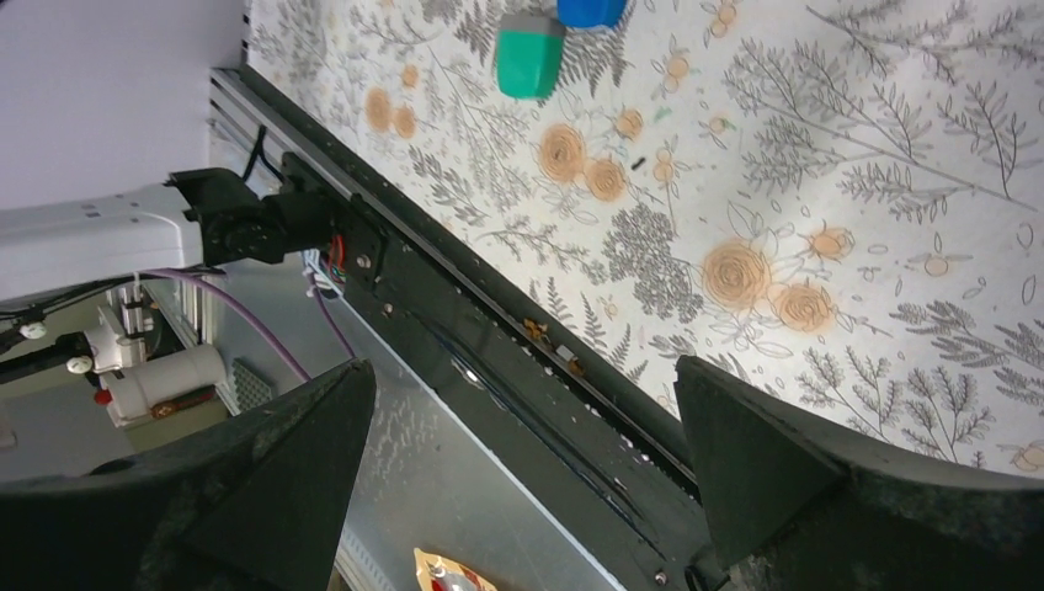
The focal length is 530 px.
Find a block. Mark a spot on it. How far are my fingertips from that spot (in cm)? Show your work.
Where the fingertips would meet: pixel (524, 367), depth ≈ 14.9 cm
Block: pixel (531, 37), depth ≈ 34.8 cm
Forward = object depth - fingertip depth = 34.8 - 14.9 = 19.9 cm
Right of the fingertips ≈ 0.4 cm
Down from the fingertips ≈ -19.2 cm
Total distance = sqrt(forward^2 + right^2 + down^2) = sqrt(19.9^2 + 0.4^2 + (-19.2)^2) = 27.7 cm
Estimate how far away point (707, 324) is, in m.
0.339
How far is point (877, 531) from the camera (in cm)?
6.4
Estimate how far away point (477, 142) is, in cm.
42.8
